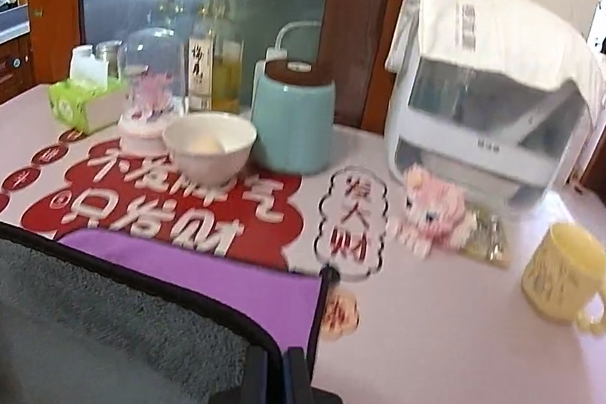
For a narrow frame that holds only half the photo, left or right, which half should go in so the yellow mug is included? -> Right.
After rotating the picture half a turn, is the pink toy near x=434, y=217 on the right or left of the yellow mug? -> Right.
